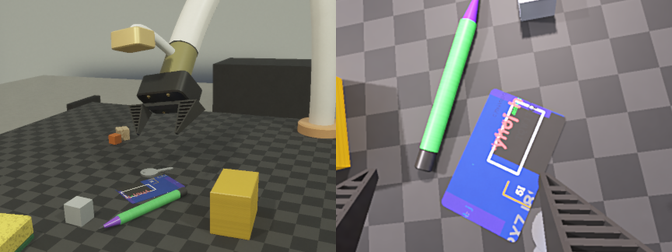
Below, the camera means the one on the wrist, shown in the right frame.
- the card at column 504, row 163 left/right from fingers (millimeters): right: 22
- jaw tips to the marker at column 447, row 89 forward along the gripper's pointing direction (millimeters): 90
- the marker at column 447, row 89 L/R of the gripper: left
